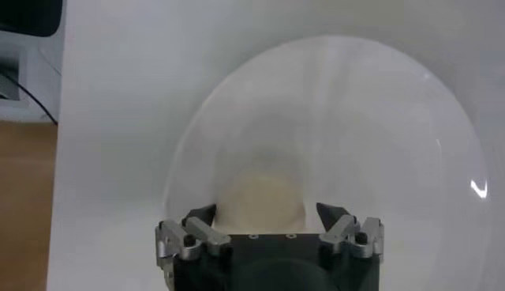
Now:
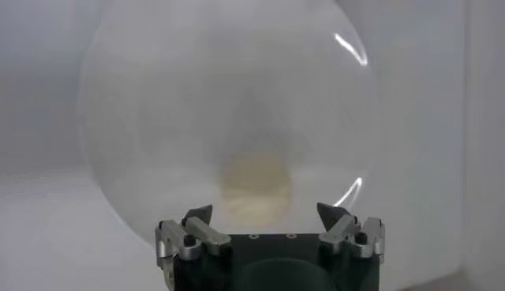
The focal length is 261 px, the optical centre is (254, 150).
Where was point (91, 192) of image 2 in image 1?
[158, 273]
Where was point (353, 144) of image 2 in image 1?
[449, 248]
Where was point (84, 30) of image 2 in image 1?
[179, 102]
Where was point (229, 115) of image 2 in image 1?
[314, 203]
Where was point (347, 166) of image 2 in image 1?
[440, 274]
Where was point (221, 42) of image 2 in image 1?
[317, 124]
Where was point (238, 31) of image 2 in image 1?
[337, 114]
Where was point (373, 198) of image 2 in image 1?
out of view
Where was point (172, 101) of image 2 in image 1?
[257, 185]
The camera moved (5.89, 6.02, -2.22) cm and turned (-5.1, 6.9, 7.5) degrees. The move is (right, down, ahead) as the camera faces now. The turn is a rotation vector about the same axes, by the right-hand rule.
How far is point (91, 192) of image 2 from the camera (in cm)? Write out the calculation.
Same point in image 1: (158, 273)
Lens distortion: small
With the camera's turn undone = (158, 273) rotated by (5.1, -6.9, -7.5) degrees = (141, 264)
Parallax in y = 264 - 192 = 72 px
Pixels from centre = 264 - 150 = 114 px
Depth = (focal length * move down - pixels from centre * move ahead) / parallax = (261 * 6.02 - 114 * (-2.22)) / 72 = (1571.22 - (-253.08)) / 72 = 1824.3 / 72 = 25.3 cm
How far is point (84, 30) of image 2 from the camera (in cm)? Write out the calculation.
Same point in image 1: (179, 102)
Lens distortion: small
With the camera's turn undone = (179, 102) rotated by (5.1, -6.9, -7.5) degrees = (134, 88)
Parallax in y = 88 - 30 = 58 px
Pixels from centre = 88 - 150 = -62 px
Depth = (focal length * move down - pixels from centre * move ahead) / parallax = (261 * 6.02 - (-62) * (-2.22)) / 58 = (1571.22 - 137.64) / 58 = 1433.58 / 58 = 24.7 cm
